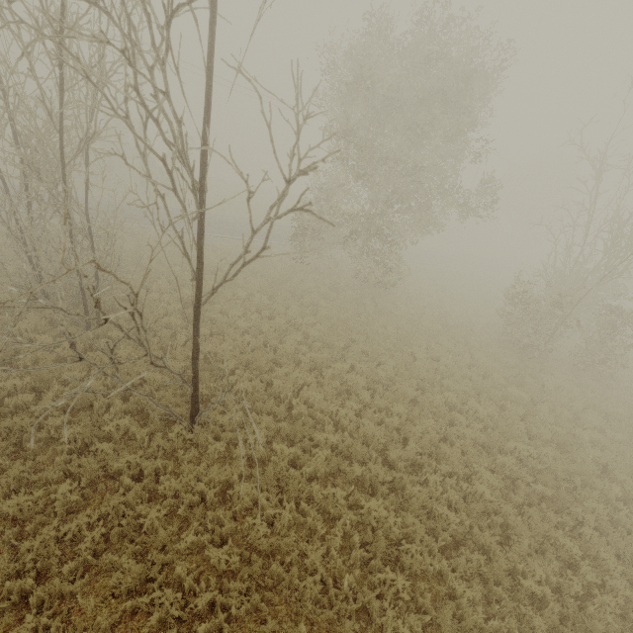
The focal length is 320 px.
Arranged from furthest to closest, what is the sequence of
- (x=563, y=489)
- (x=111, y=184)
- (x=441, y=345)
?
(x=111, y=184), (x=441, y=345), (x=563, y=489)

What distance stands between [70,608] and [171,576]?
1448 millimetres

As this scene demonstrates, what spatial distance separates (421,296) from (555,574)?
51.1 feet

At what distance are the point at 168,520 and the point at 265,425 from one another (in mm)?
3054

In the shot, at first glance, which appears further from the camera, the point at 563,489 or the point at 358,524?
the point at 563,489

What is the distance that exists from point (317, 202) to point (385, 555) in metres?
17.5

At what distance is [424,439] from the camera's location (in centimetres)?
923

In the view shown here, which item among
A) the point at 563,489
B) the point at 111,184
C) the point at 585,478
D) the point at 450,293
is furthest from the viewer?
the point at 111,184

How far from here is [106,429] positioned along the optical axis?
7254 mm

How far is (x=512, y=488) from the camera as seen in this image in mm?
9055

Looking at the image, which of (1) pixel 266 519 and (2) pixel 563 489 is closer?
(1) pixel 266 519

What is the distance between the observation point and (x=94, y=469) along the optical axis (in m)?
6.69

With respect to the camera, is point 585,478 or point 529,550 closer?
point 529,550

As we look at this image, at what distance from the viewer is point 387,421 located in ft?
32.8

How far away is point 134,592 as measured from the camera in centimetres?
511

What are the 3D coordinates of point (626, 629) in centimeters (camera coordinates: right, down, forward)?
(634, 640, 647)

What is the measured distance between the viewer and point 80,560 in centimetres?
538

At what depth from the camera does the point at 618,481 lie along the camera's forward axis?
32.0ft

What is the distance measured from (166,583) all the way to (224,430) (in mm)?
3445

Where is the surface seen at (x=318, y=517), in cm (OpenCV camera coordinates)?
(5, 442, 695)

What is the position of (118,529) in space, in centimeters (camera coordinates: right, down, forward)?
(-371, 399, 592)

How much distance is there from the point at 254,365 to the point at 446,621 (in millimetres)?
7743
